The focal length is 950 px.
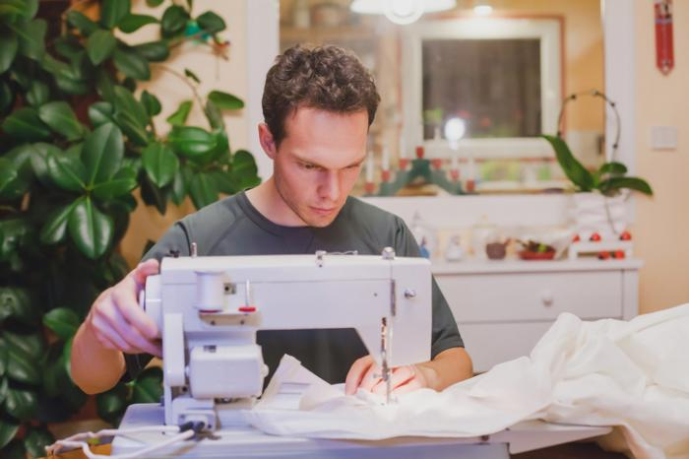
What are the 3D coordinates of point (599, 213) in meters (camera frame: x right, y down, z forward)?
(0.95, -0.06, 3.53)

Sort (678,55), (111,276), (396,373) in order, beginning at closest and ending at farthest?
(396,373) → (111,276) → (678,55)

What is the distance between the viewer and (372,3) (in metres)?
3.67

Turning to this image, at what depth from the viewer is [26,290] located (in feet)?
9.99

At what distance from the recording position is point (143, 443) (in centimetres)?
132

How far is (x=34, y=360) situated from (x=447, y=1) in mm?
2006

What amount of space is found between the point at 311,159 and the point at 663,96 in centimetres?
249

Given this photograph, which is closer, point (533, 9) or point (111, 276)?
point (111, 276)

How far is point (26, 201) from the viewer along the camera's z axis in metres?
3.45

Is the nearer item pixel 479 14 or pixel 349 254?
pixel 349 254

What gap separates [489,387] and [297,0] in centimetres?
256

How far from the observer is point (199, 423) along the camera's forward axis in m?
1.34

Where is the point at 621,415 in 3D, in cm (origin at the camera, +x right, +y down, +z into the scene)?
(40, 26, 136)

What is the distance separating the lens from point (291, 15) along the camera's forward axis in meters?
3.64

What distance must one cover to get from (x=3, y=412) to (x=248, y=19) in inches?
64.5

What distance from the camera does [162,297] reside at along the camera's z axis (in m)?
1.38

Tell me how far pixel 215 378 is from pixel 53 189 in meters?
1.82

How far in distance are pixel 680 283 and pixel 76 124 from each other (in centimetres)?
237

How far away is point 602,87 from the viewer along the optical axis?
3.76 m

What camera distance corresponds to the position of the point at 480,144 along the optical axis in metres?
3.74

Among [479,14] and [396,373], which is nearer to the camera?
[396,373]

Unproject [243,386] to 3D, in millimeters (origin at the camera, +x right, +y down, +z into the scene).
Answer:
(-143, 222, 1349)

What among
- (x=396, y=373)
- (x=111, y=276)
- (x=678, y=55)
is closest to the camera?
(x=396, y=373)
